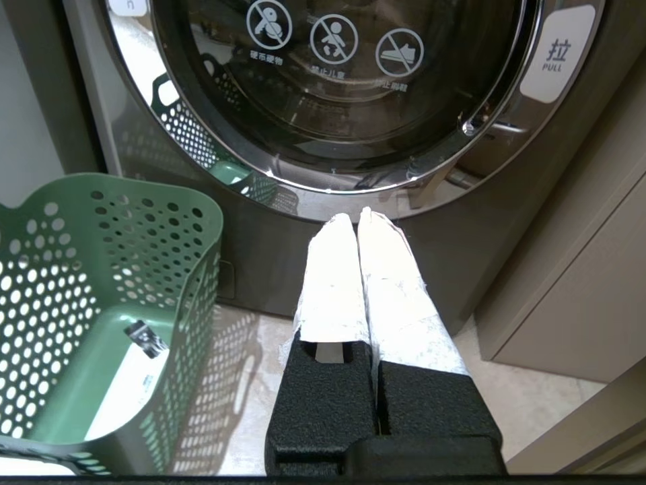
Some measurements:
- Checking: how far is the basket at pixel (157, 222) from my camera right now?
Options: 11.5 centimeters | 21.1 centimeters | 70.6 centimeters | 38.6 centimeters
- 70.6 centimeters
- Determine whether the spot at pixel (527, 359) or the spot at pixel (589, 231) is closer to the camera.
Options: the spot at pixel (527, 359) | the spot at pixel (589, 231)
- the spot at pixel (589, 231)
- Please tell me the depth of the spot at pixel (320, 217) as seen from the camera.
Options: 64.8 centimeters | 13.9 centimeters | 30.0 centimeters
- 64.8 centimeters
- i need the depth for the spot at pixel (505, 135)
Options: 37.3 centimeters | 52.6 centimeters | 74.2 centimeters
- 52.6 centimeters
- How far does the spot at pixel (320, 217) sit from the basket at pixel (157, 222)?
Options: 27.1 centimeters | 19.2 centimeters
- 27.1 centimeters
